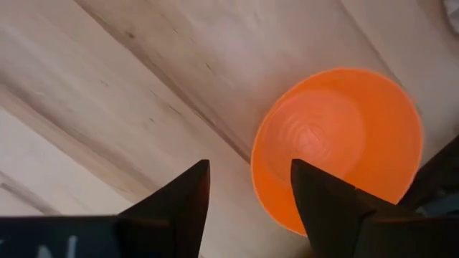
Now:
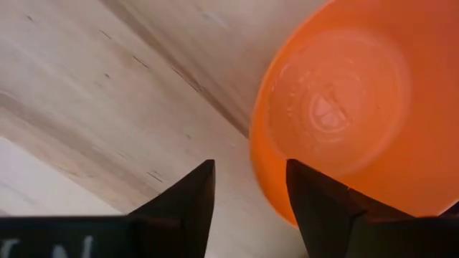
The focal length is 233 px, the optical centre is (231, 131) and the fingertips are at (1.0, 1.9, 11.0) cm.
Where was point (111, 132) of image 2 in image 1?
[149, 158]
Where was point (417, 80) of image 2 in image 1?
[369, 123]
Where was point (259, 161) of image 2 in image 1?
[257, 180]
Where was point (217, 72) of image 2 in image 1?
[228, 117]
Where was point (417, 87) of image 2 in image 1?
[370, 128]
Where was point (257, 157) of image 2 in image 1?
[255, 177]
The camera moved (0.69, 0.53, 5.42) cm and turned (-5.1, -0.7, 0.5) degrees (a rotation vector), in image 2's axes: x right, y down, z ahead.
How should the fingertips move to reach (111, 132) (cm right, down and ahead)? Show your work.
Match in image 1: (149, 158)
Lens distortion: small
Without the rotation = (149, 158) rotated by (5.1, 0.7, -0.5) degrees = (153, 138)
Shift in x = 153 - 111 = 42 px
Pixels from centre = 153 - 231 = -78 px
Depth = (focal length * move right - pixels from centre * move ahead) / shift = (233 * 0.69 - (-78) * 5.42) / 42 = (160.77 - (-422.76)) / 42 = 583.53 / 42 = 13.9 cm
Right of the camera = (x - centre x) * depth / focal length = (111 - 231) * 13.9 / 233 = -7.2 cm
Down from the camera = (y - centre y) * depth / focal length = (132 - 131) * 13.9 / 233 = 0.1 cm
Offset = (right, down, depth) - fingertips = (-7.2, 0.1, 13.9) - (1.0, 1.9, 11.0) = (-8.2, -1.8, 2.9) cm
Would closing now pinch that exact spot? no
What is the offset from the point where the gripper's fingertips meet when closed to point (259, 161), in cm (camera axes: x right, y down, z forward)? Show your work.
Match in image 1: (257, 180)
Lens distortion: small
Without the rotation = (257, 180) rotated by (5.1, 0.7, -0.5) degrees = (260, 159)
Shift in y = 159 - 161 = -2 px, too small to triangulate
Estimated depth: about 12.6 cm
Right of the camera = (x - centre x) * depth / focal length = (259 - 231) * 12.6 / 233 = 1.5 cm
Down from the camera = (y - centre y) * depth / focal length = (161 - 131) * 12.6 / 233 = 1.6 cm
Offset = (right, down, depth) - fingertips = (1.5, 1.6, 12.6) - (1.0, 1.9, 11.0) = (0.5, -0.3, 1.6) cm
Would closing now pinch that exact spot? no
